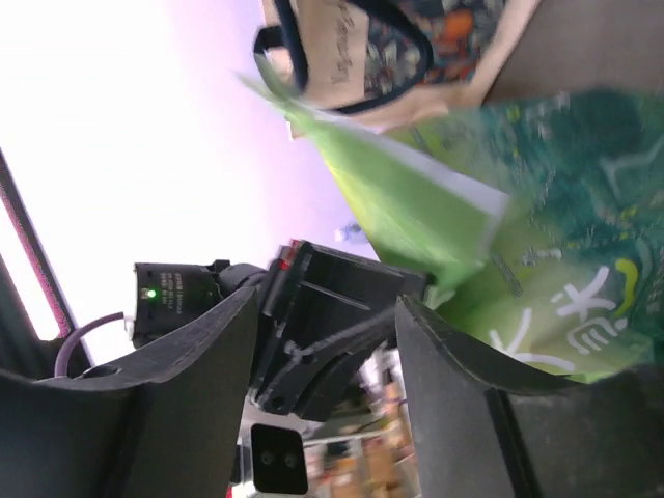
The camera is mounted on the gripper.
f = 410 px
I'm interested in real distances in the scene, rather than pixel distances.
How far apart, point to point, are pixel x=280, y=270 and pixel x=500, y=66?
370 millimeters
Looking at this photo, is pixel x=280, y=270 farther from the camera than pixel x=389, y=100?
No
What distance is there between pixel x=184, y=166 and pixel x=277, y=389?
857 millimeters
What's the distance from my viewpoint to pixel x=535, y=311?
159 millimeters
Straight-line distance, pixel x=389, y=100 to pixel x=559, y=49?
167 millimeters
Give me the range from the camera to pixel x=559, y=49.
350 millimeters
